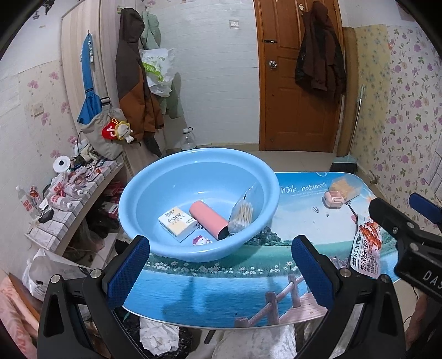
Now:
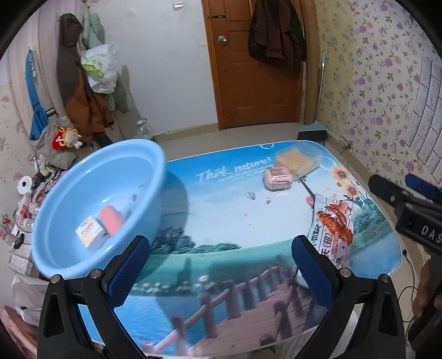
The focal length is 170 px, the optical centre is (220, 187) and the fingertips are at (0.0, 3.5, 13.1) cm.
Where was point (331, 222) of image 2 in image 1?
[368, 233]
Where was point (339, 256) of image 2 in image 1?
[373, 255]
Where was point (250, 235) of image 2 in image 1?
[319, 236]
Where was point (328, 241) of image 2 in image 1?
[366, 245]
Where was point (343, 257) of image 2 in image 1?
[375, 256]
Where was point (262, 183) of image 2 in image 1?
[322, 201]
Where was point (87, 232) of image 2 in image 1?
[176, 221]
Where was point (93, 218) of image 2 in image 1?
[180, 209]
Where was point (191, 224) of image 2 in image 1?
[275, 224]
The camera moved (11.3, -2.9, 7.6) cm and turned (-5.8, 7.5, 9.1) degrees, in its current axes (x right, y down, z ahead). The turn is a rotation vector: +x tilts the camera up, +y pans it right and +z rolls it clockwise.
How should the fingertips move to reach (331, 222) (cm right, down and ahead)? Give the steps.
In image 1: (368, 233)
Lens distortion: too large to triangulate
Depth ≈ 20.0 cm
Right of the camera ≈ 15.7 cm
Down from the camera ≈ 5.0 cm
Offset = (right, down, depth) - fingertips = (15.7, 5.0, 20.0) - (0.0, 3.5, 13.1) = (15.7, 1.5, 6.9) cm
Would the fingertips close on that exact spot? no
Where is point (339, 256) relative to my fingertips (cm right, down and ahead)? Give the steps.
In image 1: (373, 255)
Lens distortion: too large to triangulate
Depth ≈ 16.0 cm
Right of the camera ≈ 14.8 cm
Down from the camera ≈ 8.7 cm
Offset = (right, down, depth) - fingertips = (14.8, 8.7, 16.0) - (0.0, 3.5, 13.1) = (14.8, 5.2, 2.9) cm
Would the fingertips close on that exact spot? no
